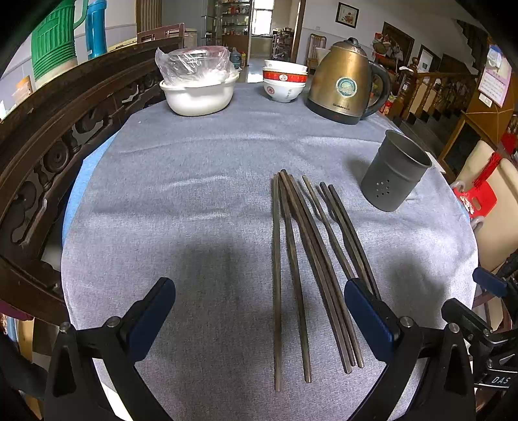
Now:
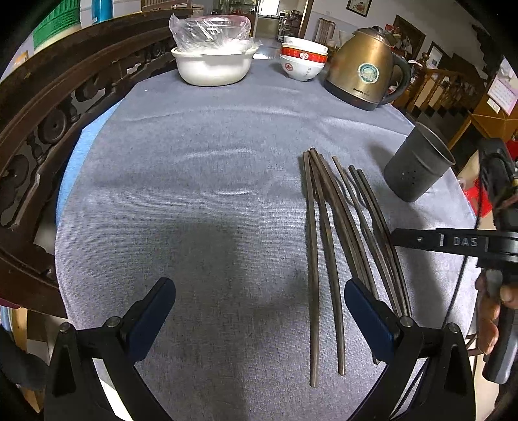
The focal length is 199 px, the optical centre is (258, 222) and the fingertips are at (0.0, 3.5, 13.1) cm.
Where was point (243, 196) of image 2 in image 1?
[216, 219]
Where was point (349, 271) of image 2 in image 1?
[315, 284]
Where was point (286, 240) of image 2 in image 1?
[253, 256]
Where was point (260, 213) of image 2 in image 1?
[230, 233]
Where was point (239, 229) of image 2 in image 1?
[210, 248]
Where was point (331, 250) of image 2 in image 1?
[294, 264]
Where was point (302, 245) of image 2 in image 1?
[268, 260]
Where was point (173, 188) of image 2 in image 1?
[157, 215]
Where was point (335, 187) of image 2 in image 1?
[303, 205]
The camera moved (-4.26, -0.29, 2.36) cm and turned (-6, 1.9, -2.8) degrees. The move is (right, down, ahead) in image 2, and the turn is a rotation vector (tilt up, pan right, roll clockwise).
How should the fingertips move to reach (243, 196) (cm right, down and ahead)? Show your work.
In image 1: (216, 219)
Lens distortion: small
With the camera's turn undone = (216, 219) rotated by (6, -1.9, 2.8) degrees = (209, 196)
Shift in x = 209 - 243 = -34 px
Pixels from centre = 209 - 258 = -49 px
Depth = (focal length * move right - pixels from centre * move ahead) / shift = (199 * (-4.26) - (-49) * 2.36) / (-34) = (-847.74 - (-115.64)) / (-34) = -732.1 / (-34) = 21.5 cm
Right of the camera = (x - centre x) * depth / focal length = (243 - 258) * 21.5 / 199 = -1.6 cm
Down from the camera = (y - centre y) * depth / focal length = (196 - 222) * 21.5 / 199 = -2.8 cm
Offset = (right, down, depth) - fingertips = (-1.6, -2.8, 21.5) - (0.0, 3.5, 13.1) = (-1.6, -6.3, 8.4) cm
Between the fingers? no
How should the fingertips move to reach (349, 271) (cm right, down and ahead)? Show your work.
In image 1: (315, 284)
Lens distortion: too large to triangulate
Estimated depth ≈ 18.2 cm
Right of the camera ≈ 9.2 cm
Down from the camera ≈ 5.0 cm
Offset = (right, down, depth) - fingertips = (9.2, 5.0, 18.2) - (0.0, 3.5, 13.1) = (9.2, 1.5, 5.1) cm
Between the fingers? no
